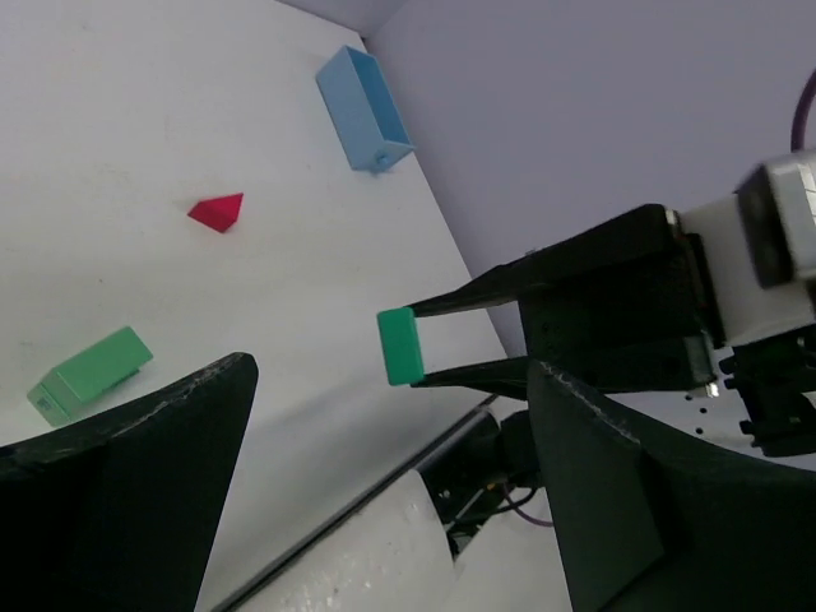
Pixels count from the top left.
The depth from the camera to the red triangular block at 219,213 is 50.7 cm.
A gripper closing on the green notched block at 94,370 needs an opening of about 3.1 cm.
